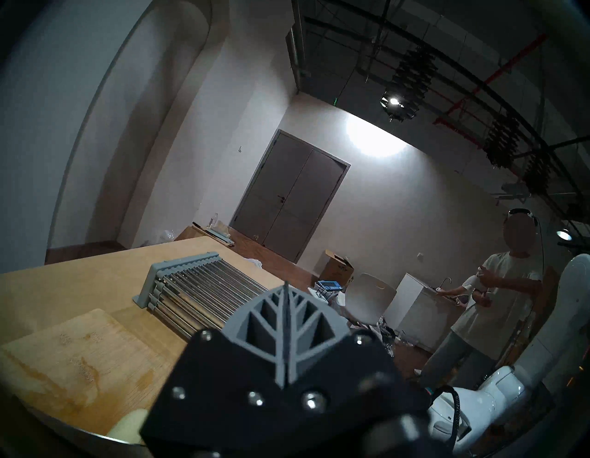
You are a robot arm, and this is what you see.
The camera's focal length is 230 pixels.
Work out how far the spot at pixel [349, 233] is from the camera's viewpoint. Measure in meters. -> 4.188 meters or so.
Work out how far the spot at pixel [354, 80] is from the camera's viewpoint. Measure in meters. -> 4.437 meters or so.
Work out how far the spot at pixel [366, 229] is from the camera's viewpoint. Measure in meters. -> 4.147 meters or so.
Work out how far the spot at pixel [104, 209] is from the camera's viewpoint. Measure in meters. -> 1.605 meters or so.
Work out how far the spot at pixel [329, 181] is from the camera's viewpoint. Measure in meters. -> 4.171 meters or so.
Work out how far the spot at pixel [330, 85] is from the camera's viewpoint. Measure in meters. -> 4.426 meters or so.
